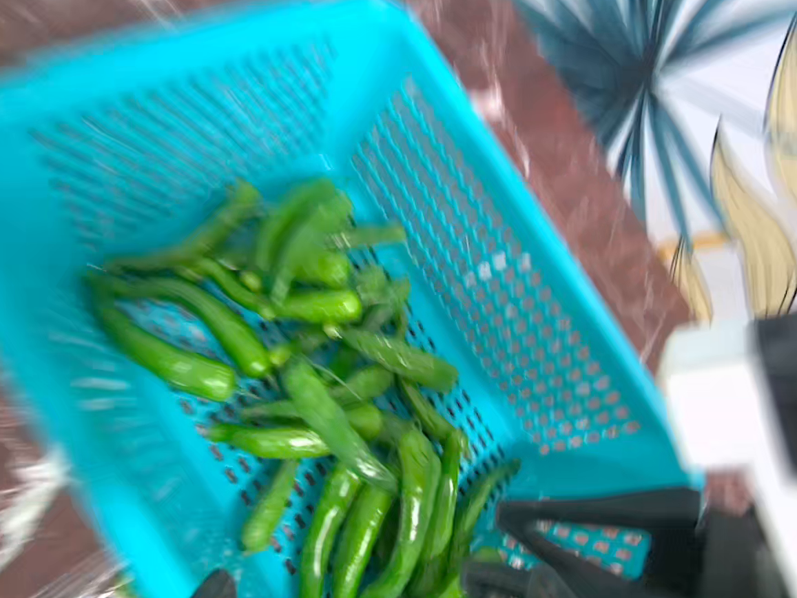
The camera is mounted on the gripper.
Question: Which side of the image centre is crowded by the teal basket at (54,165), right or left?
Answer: left

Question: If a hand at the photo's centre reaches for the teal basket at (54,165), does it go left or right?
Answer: left

